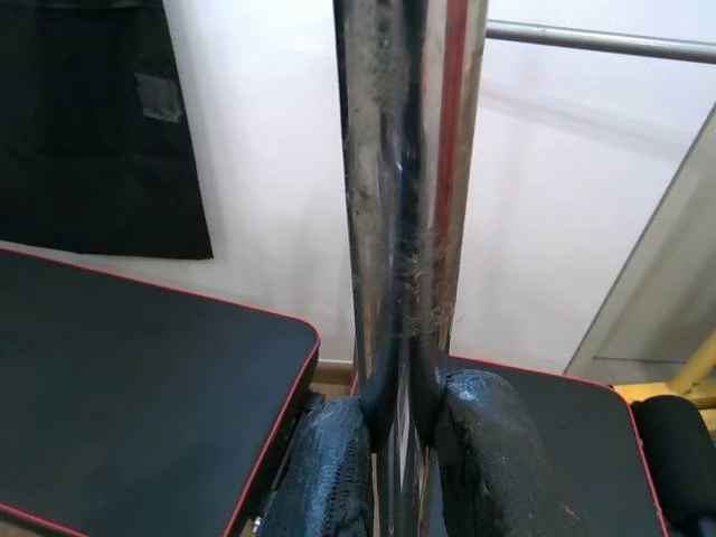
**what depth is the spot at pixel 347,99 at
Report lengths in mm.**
around 68 mm

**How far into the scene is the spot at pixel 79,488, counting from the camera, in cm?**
around 37.9 cm

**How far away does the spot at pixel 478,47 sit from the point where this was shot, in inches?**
around 2.6 in

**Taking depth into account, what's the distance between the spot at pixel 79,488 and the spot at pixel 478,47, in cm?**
around 46.1 cm

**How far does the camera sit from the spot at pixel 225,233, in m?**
around 0.907 m

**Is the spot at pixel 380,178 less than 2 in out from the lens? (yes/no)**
no

